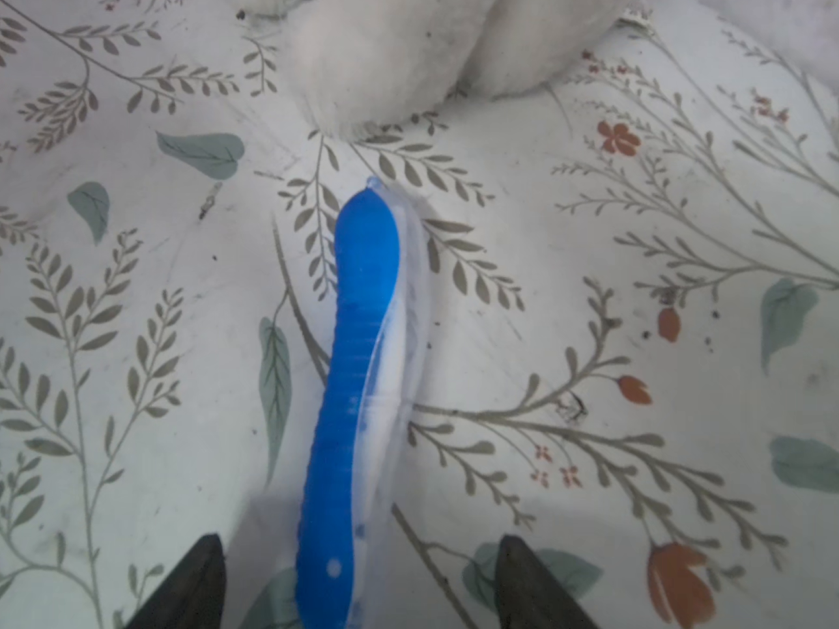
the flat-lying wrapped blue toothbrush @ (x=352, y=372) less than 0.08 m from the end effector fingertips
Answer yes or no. yes
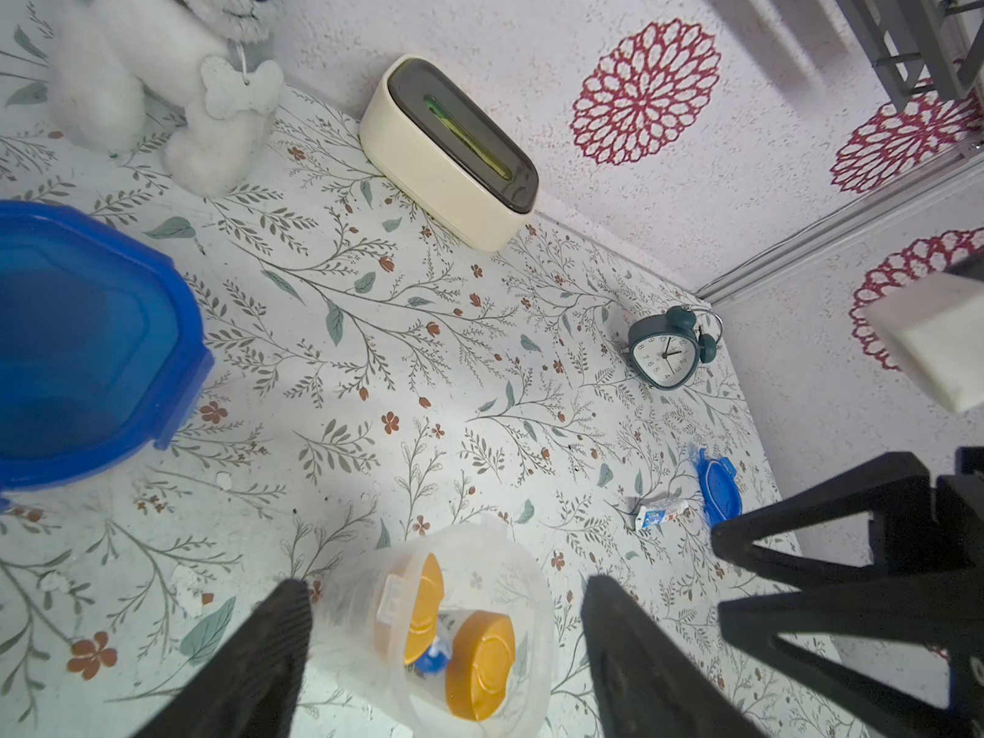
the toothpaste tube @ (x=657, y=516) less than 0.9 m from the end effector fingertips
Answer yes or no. yes
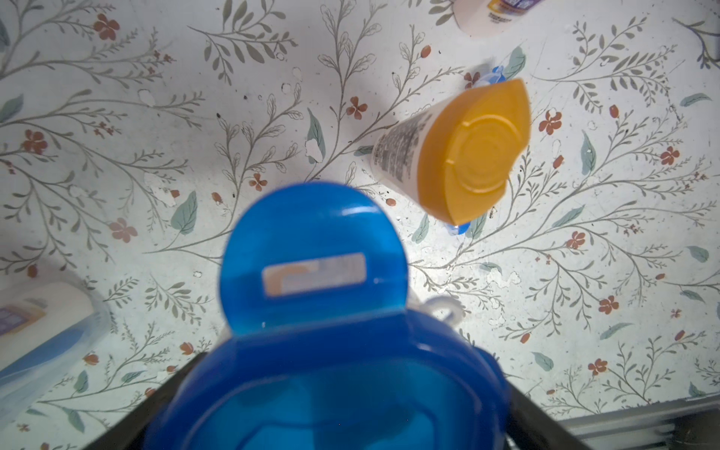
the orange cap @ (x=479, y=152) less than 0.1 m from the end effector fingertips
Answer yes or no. yes
